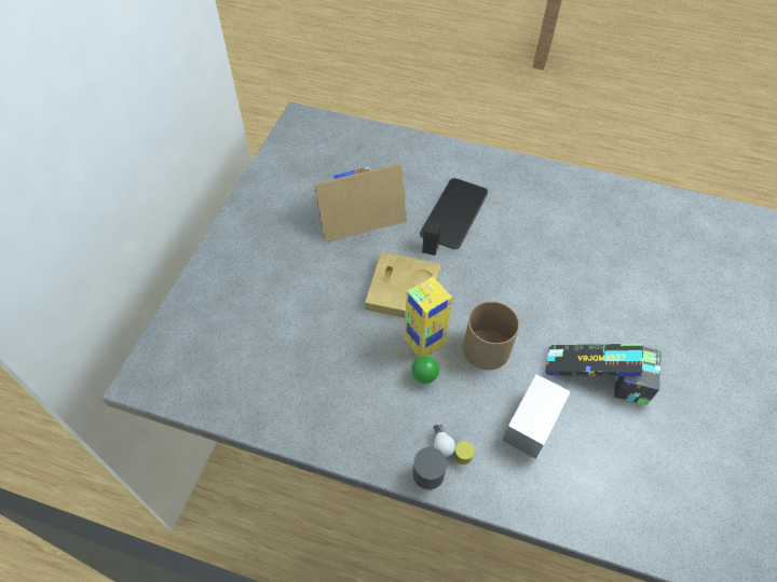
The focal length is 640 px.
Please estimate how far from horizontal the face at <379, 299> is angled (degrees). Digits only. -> 2
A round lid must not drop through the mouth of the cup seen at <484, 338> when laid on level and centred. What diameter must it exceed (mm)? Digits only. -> 72
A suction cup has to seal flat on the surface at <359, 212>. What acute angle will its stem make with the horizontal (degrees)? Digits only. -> 18
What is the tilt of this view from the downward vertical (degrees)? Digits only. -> 35
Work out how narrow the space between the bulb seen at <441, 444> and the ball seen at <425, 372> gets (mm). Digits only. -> 68
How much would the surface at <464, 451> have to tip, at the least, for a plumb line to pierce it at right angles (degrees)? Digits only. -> 1
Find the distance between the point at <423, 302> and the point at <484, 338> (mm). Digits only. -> 171
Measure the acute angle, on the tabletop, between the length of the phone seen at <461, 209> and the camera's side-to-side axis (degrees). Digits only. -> 65
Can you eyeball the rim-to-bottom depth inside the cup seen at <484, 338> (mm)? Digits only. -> 79
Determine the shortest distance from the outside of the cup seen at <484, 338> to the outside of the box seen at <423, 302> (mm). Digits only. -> 29
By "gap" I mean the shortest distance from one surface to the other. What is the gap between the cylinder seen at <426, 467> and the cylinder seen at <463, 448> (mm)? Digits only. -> 22
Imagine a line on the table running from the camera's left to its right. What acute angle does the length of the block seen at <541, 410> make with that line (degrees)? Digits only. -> 59
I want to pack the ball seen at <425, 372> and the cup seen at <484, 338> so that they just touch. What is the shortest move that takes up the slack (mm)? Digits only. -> 53
